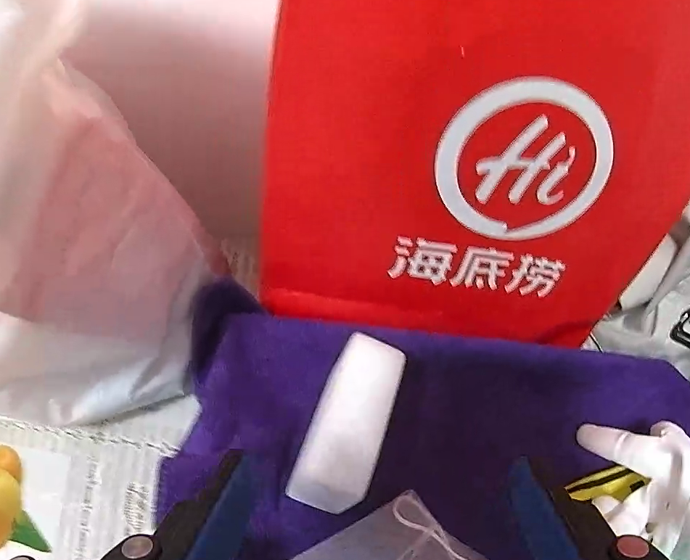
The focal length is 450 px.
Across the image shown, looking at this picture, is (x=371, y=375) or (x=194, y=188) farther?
(x=194, y=188)

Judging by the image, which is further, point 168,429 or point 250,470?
point 168,429

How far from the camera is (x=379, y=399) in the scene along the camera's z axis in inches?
7.95

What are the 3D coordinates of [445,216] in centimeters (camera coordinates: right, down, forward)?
(4.6, -3.0, 20.4)

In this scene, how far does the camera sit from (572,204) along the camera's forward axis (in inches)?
7.71

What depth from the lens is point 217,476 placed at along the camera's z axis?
9.6 cm

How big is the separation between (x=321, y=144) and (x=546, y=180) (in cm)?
10.1

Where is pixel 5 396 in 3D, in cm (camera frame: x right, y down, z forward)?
(-15.8, 4.6, 15.6)

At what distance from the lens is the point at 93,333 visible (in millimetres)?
165

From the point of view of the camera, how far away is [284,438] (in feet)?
0.739

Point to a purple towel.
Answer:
(463, 405)

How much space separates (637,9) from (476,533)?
0.268m

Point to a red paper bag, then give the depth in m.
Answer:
(463, 56), 0.150 m

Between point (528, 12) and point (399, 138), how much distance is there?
0.244ft

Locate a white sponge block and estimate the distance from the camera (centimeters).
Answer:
[347,424], 19.0 centimeters

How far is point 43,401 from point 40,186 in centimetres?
11.5

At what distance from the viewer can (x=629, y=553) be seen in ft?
0.192

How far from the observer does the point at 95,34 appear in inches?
8.78

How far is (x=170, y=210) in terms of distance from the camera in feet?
0.663

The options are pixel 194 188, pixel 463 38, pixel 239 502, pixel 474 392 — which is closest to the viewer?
pixel 239 502
